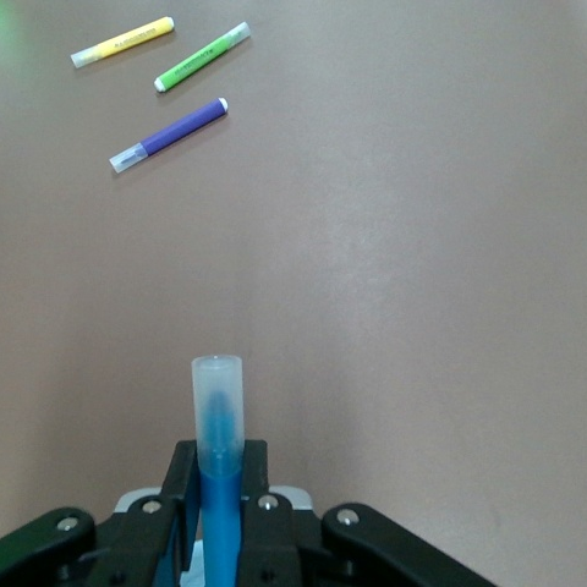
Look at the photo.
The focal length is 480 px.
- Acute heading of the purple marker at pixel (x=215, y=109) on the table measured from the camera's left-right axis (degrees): 34
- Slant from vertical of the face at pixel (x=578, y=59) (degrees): 90
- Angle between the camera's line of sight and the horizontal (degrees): 59
